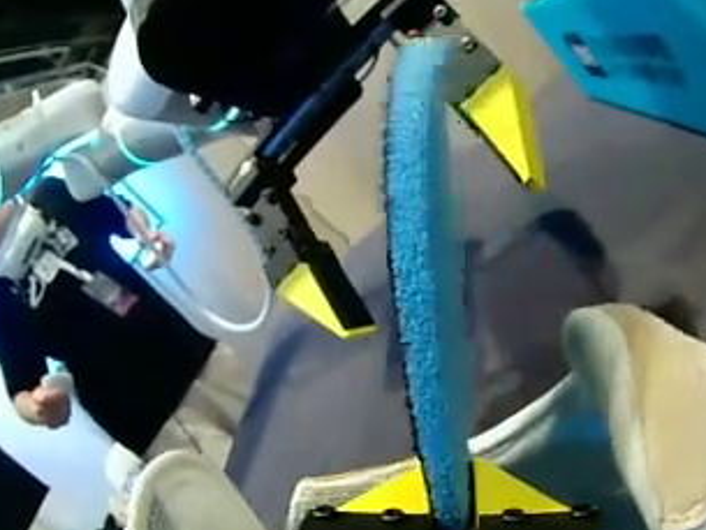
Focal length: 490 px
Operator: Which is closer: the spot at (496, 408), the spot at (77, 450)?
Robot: The spot at (496, 408)
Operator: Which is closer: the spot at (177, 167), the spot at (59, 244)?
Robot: The spot at (59, 244)
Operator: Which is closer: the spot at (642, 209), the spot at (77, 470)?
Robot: The spot at (642, 209)
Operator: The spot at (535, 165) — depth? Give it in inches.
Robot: Approximately 5.7 in
